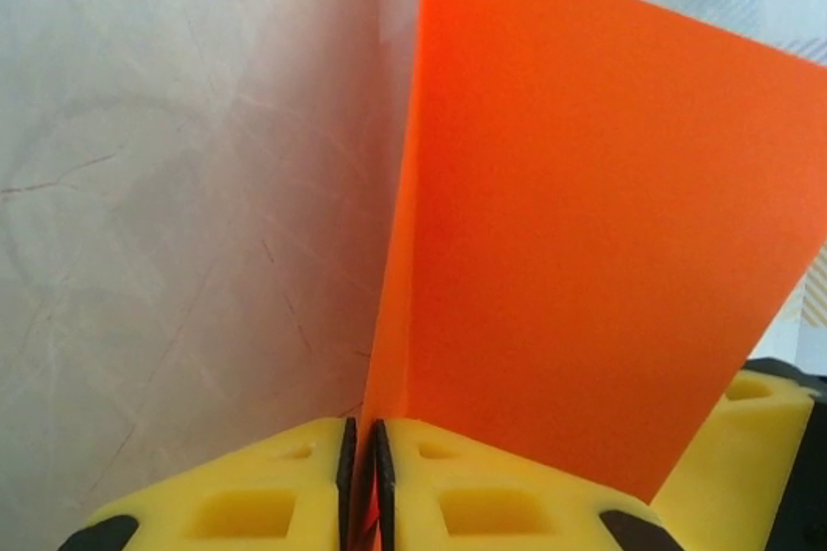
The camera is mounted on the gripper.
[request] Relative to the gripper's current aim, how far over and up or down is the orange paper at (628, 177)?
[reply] right 4.4 centimeters / up 3.3 centimeters
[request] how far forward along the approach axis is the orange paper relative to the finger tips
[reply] about 2.7 centimeters
